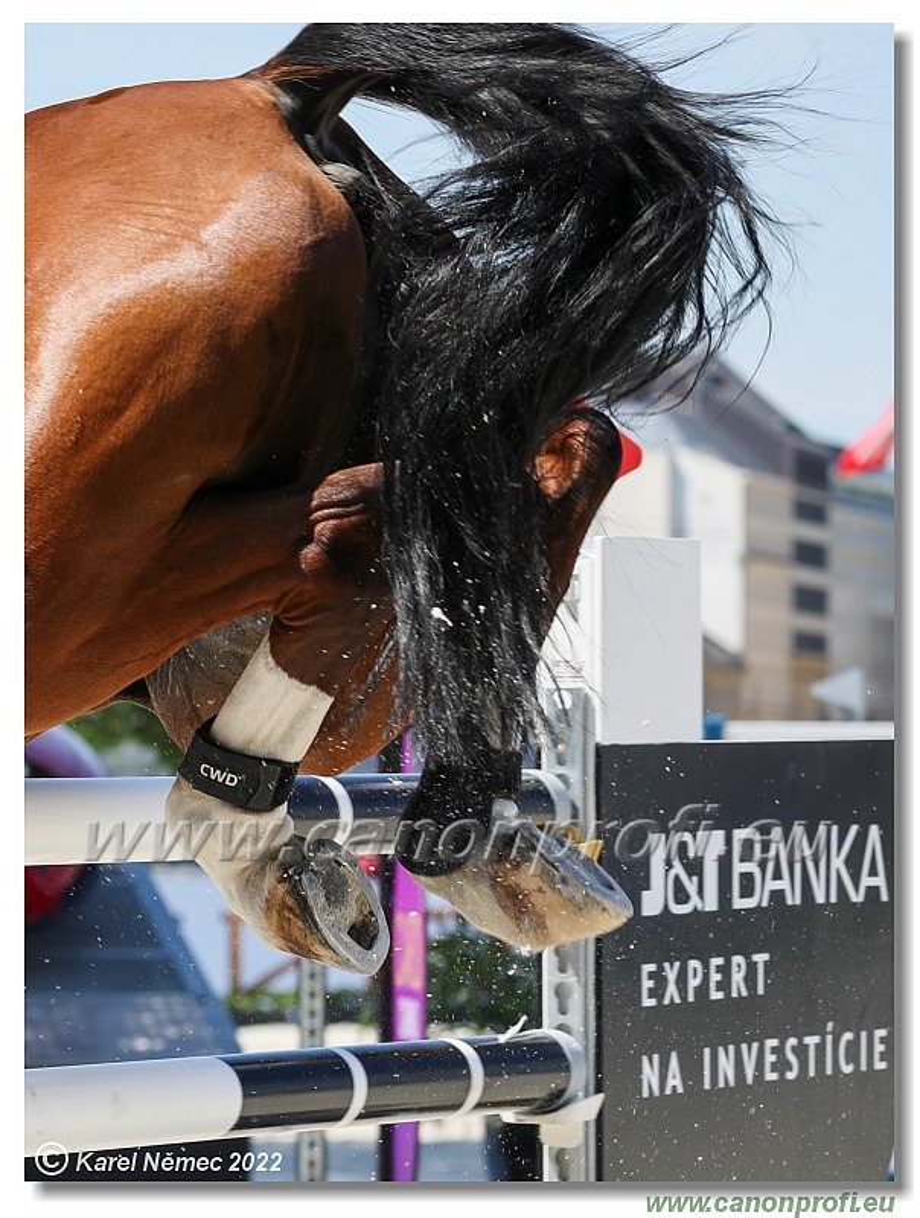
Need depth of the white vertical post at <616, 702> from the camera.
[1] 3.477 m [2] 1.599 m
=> 1
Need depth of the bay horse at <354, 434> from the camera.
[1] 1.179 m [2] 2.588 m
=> 2
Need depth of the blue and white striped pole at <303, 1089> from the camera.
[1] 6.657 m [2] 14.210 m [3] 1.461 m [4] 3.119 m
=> 4
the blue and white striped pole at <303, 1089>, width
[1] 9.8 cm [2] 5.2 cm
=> 1
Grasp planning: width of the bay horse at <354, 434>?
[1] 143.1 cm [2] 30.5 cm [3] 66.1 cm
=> 3
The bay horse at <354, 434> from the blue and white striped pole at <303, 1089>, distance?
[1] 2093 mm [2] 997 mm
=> 2
